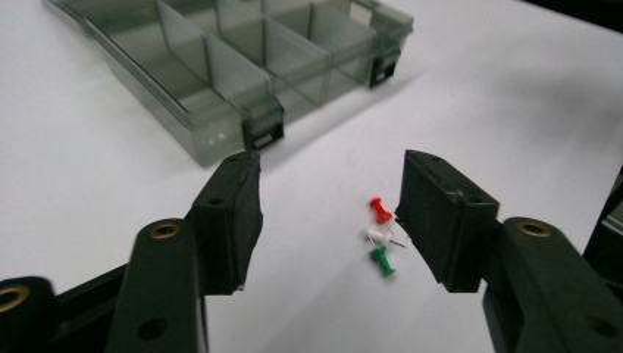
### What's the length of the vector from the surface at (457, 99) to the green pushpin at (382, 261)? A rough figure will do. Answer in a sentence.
The distance from the surface at (457, 99) to the green pushpin at (382, 261) is 7 inches.

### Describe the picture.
A black gripper is open over red, white and green pushpins on a white surface, with a see-through grey divided box behind them.

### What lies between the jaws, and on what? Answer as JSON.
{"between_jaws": "three pushpins", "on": "white surface"}

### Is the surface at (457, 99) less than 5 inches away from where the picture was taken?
No

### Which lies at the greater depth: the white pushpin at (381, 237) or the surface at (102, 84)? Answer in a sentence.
Comparing how far the white pushpin at (381, 237) and the surface at (102, 84) are from the camera, the farther is the surface at (102, 84).

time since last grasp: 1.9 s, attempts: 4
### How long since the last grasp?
1.9 s

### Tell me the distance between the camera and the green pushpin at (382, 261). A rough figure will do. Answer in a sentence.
The camera's distance to the green pushpin at (382, 261) comes out to 6 inches.

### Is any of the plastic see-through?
Yes, some of the plastic is see-through.

